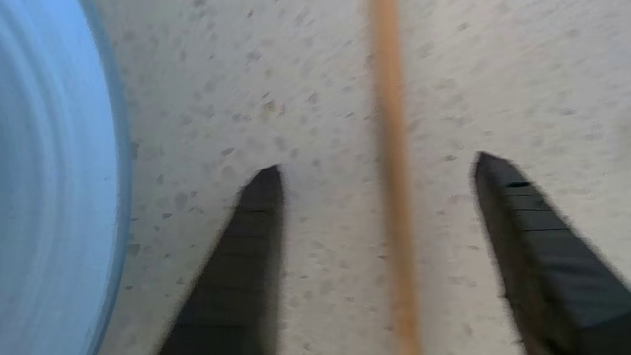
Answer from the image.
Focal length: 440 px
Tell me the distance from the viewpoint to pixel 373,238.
14 centimeters.
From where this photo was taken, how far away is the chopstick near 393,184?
15 centimeters.
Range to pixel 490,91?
16 centimeters.
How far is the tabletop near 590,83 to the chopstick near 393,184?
10 centimeters.
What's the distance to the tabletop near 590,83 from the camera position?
18 centimeters.
